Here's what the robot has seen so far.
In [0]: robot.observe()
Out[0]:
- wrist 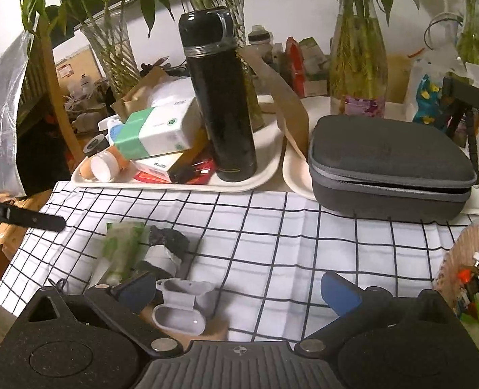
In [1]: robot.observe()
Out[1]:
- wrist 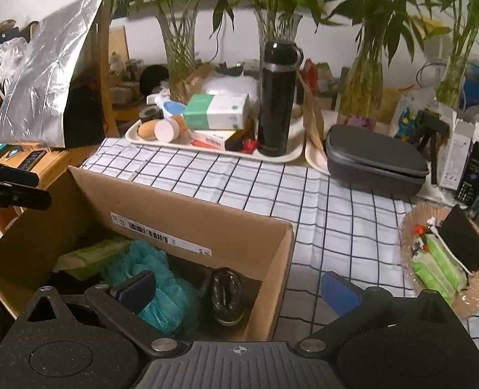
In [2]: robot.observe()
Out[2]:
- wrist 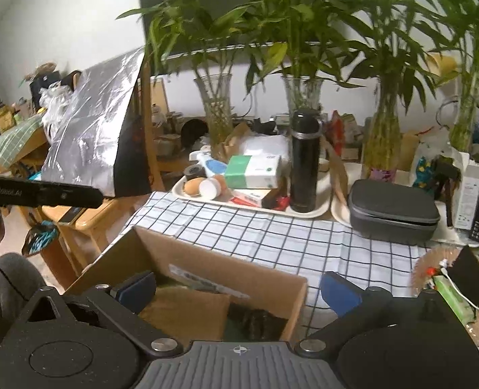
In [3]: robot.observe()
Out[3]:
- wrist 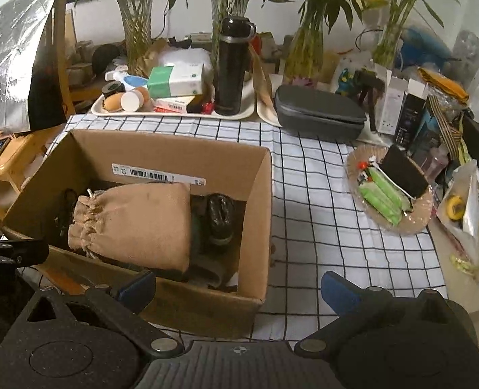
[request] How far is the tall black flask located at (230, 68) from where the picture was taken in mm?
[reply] Around 509 mm
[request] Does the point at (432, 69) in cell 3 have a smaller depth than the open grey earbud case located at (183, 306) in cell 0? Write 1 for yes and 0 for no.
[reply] 0
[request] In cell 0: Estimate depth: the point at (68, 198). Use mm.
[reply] Around 429 mm
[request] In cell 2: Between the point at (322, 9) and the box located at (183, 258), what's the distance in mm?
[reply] Around 586 mm
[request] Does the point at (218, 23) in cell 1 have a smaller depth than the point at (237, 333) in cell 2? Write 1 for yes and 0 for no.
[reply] 0
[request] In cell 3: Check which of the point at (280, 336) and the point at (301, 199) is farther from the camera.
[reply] The point at (301, 199)
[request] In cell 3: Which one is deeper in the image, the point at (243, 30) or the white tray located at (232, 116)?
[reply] The white tray located at (232, 116)
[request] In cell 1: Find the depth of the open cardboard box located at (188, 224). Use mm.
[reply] Around 224 mm
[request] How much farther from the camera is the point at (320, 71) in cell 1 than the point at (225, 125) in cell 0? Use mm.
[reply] 487 mm
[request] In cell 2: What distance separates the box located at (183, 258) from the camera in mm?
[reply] Around 327 mm
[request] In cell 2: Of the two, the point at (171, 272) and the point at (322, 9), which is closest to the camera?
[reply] The point at (171, 272)
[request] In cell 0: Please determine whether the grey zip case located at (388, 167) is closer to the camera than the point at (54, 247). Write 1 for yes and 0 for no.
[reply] 1
